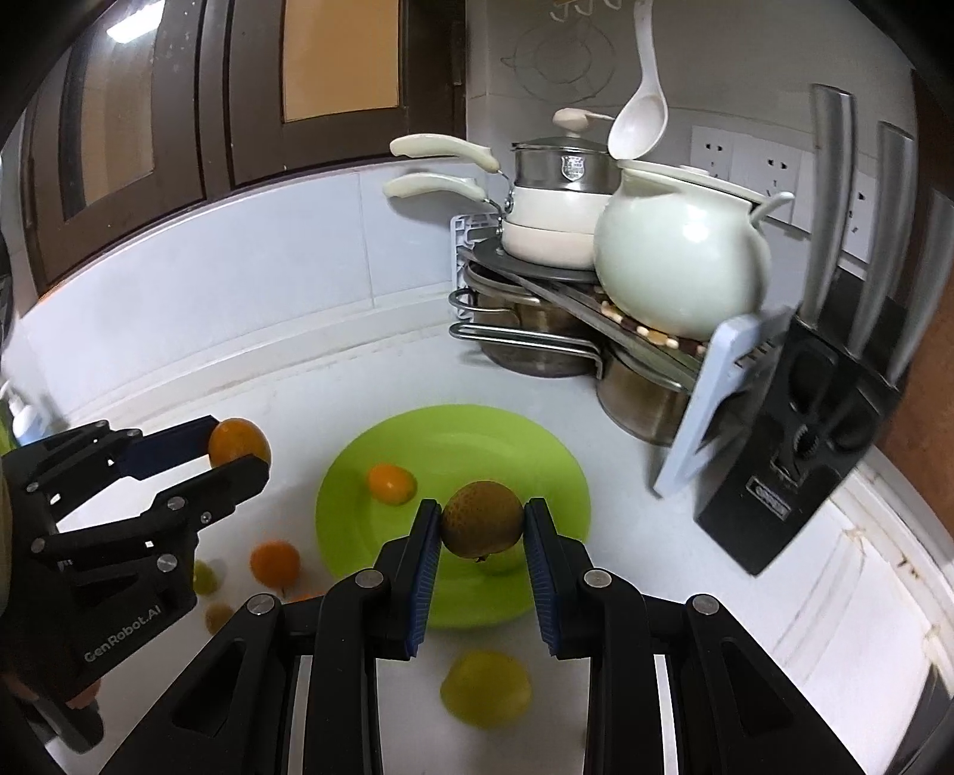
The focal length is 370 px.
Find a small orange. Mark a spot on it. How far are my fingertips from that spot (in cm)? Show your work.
Where the fingertips would meet: pixel (485, 510), depth: about 12.9 cm
Small orange: pixel (391, 483), depth: about 27.6 cm
Ahead = object depth - fingertip depth = 27.6 - 12.9 = 14.7 cm
Right of the fingertips: about -7.2 cm
Down from the fingertips: about 2.1 cm
Distance = sqrt(ahead^2 + right^2 + down^2) = sqrt(14.7^2 + (-7.2)^2 + 2.1^2) = 16.5 cm
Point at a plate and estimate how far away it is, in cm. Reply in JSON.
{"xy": [454, 436], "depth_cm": 34.7}
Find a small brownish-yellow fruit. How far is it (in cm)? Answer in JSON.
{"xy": [482, 525], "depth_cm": 10.6}
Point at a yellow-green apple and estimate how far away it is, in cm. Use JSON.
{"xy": [486, 687], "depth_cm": 14.9}
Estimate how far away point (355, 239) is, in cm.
43.0
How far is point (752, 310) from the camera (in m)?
0.208
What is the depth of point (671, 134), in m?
0.315
